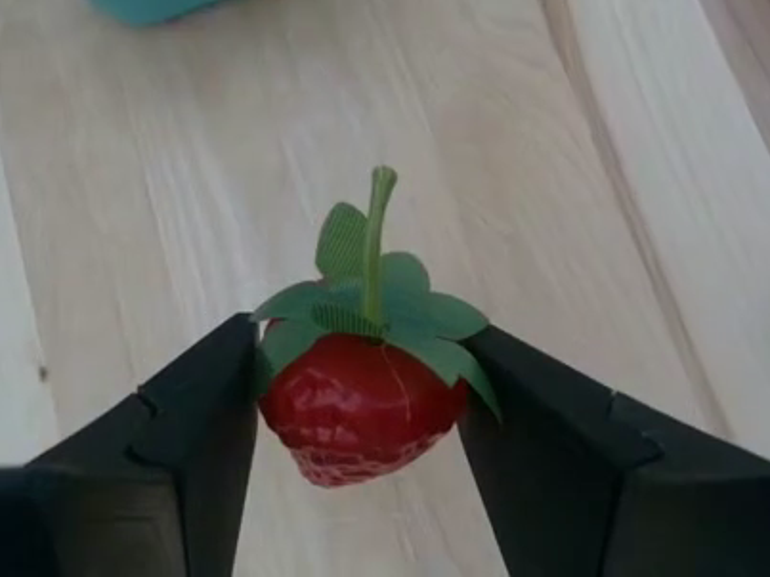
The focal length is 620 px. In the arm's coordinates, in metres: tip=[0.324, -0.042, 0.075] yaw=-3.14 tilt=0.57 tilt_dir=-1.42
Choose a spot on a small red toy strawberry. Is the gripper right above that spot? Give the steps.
Small red toy strawberry: at (354, 415)
Spot straight below the gripper: (360, 346)
Offset right in the picture ≈ -0.001 m
Offset up in the picture ≈ -0.010 m
Picture right, in the arm's axes = (cos(yaw), sin(yaw)) = (cos(-3.14), sin(-3.14)) = (-1.000, -0.002)
Picture up, in the arm's axes = (-sin(yaw), cos(yaw)) = (0.002, -1.000)
Move = offset right × picture right + offset up × picture up = -0.001 × (-1.000, -0.002) + (-0.010) × (0.002, -1.000) = (0.001, 0.010) m
Target = tip + move = (0.324, -0.042) + (0.001, 0.010) = (0.325, -0.032) m
Length of the move = √(0.001² + 0.010²) = 0.010 m
Lined up (within 0.02 m)? 0.010 < 0.02, so yes
